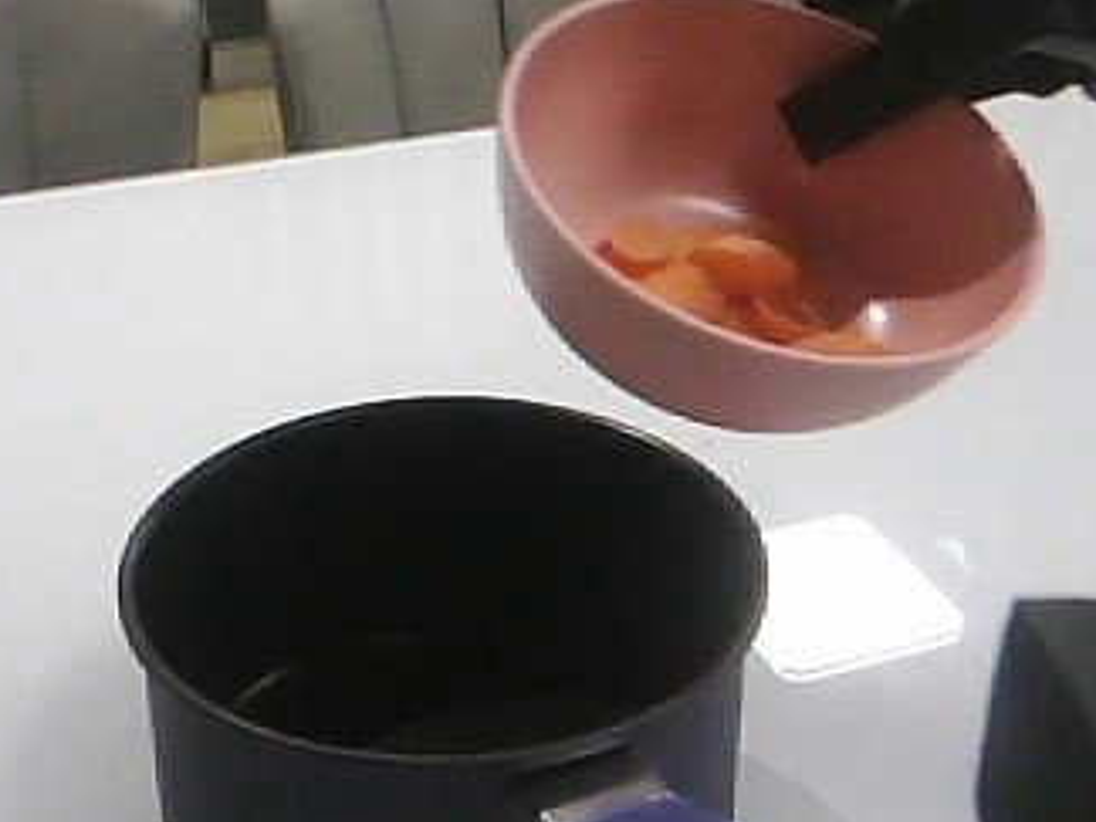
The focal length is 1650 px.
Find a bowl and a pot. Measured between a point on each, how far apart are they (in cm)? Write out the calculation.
Bowl: at (641, 103), depth ≈ 44.3 cm
Pot: at (438, 630), depth ≈ 53.4 cm
Gap in the image plane ≈ 16.8 cm
Depth gap = 53.4 - 44.3 = 9.1 cm
Distance = √(gap in the image plane² + depth gap²) = √(16.8² + 9.1²) = 19.1 cm
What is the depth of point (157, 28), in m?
1.272
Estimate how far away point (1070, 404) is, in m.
0.681
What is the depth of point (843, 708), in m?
0.506
